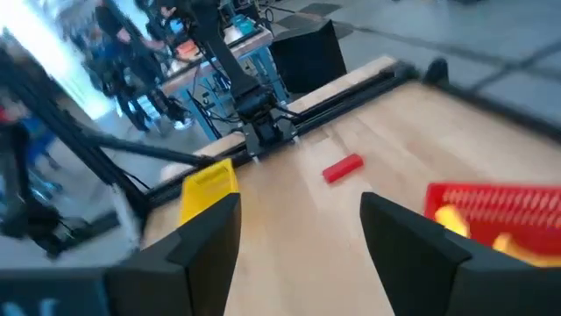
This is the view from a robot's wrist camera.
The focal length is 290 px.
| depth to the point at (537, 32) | 208 centimetres |
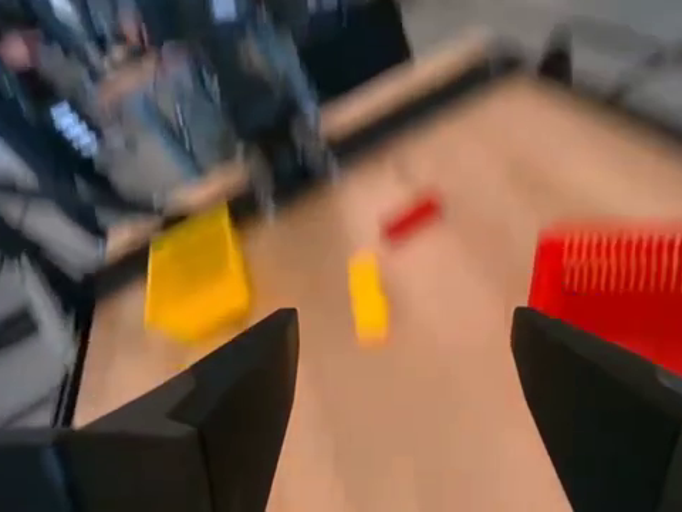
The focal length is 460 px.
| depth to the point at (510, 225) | 47 centimetres |
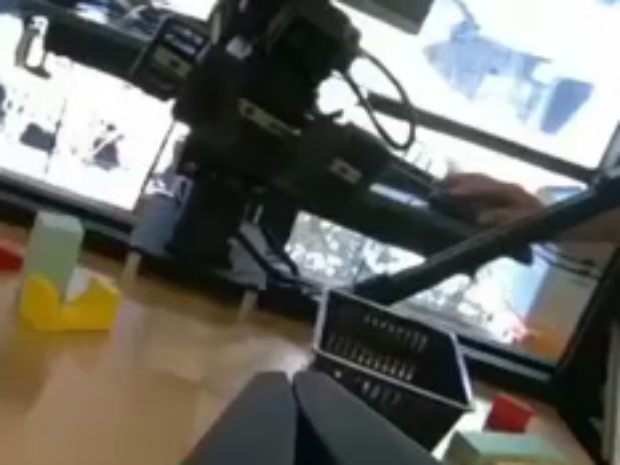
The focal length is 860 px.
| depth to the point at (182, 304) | 71 centimetres |
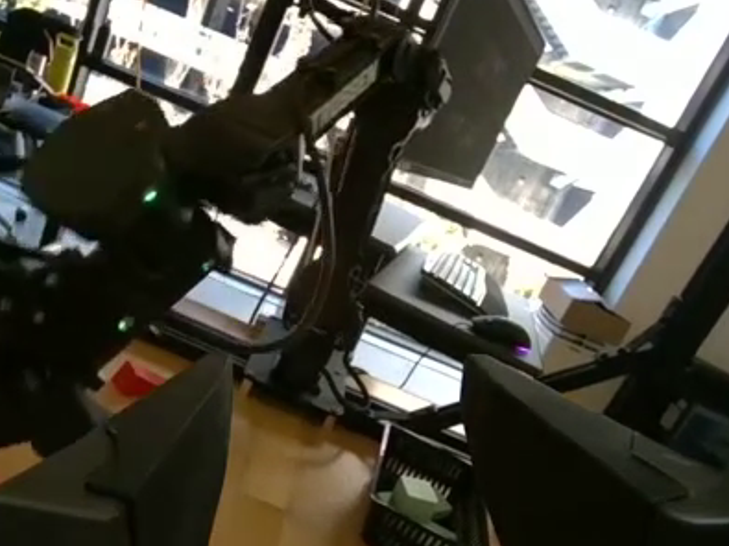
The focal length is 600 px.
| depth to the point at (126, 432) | 7 centimetres |
